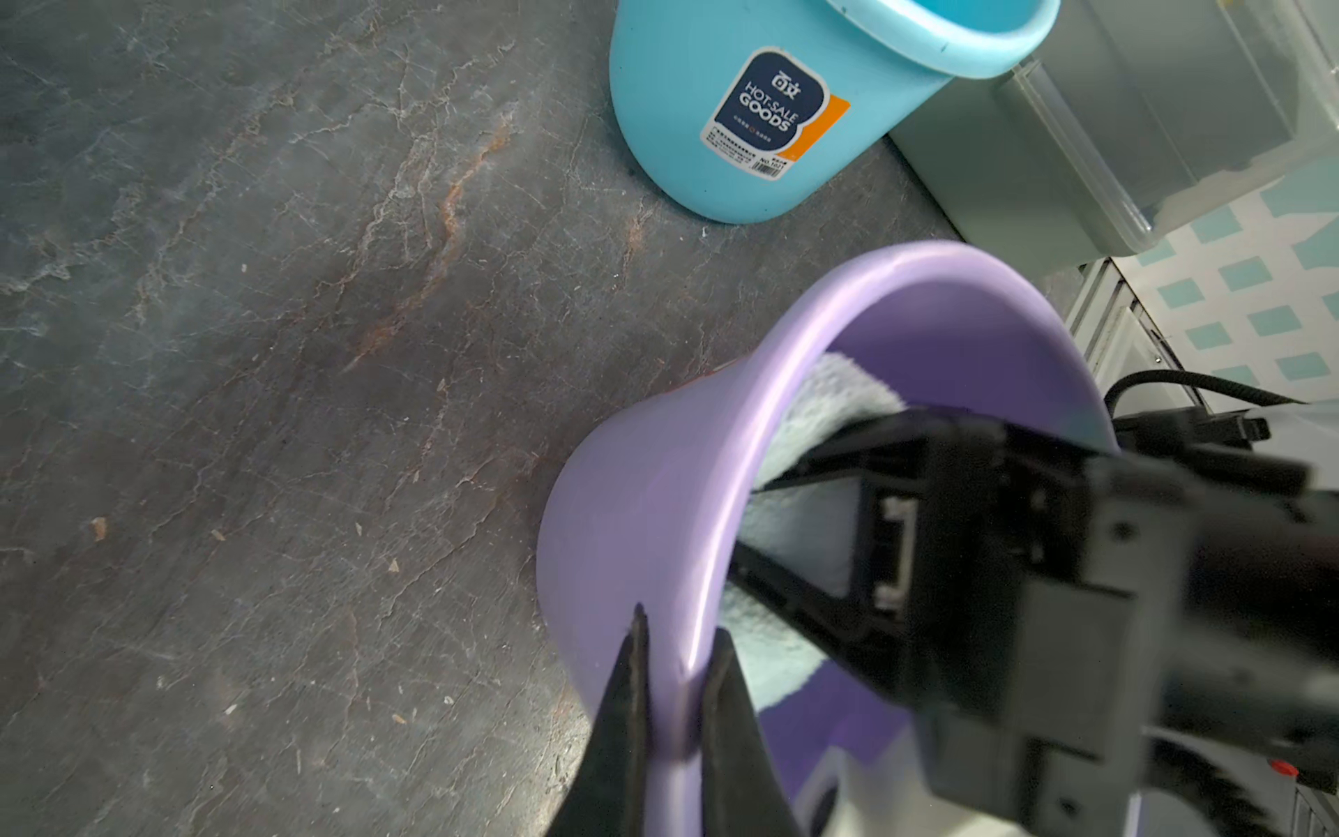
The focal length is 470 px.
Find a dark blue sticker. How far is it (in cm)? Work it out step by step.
Location: (774, 100)
Edge pixels: (745, 141), (798, 67)
Span in the image = sqrt((798 - 745)^2 + (141 - 67)^2) = 91 px
Physical span: about 4.3 cm
Depth = focal length * physical span / span in the image = 470 * 4.3 / 91 = 22.2 cm
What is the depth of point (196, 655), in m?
0.200
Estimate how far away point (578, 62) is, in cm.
32.8
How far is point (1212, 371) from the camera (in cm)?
55.7
